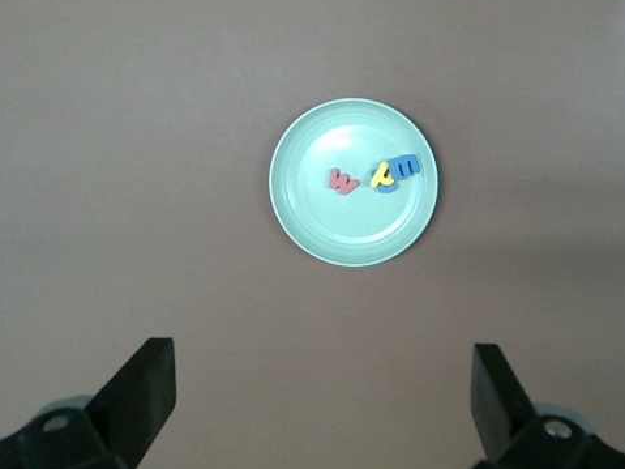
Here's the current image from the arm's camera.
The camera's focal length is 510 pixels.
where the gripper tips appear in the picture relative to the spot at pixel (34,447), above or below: above
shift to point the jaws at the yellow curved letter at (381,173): 3.9 cm right, 2.8 cm up
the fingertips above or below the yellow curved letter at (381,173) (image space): below
